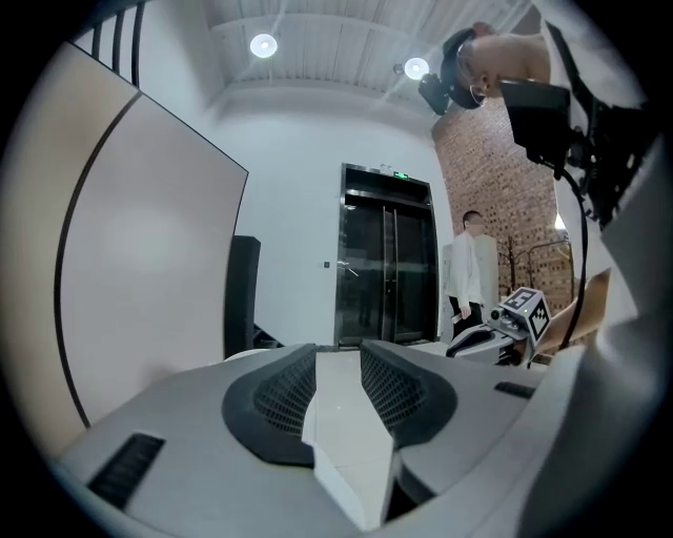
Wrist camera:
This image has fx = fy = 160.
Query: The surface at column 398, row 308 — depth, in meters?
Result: 2.68
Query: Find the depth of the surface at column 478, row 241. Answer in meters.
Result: 1.98
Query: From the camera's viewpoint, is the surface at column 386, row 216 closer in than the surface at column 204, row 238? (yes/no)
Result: no
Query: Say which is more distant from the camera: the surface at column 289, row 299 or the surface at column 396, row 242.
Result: surface at column 396, row 242
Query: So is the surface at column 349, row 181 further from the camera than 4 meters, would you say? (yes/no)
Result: no
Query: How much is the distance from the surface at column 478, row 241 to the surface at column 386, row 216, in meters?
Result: 1.63
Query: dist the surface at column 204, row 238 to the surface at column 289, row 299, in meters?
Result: 1.66
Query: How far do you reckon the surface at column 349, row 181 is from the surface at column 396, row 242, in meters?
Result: 1.44
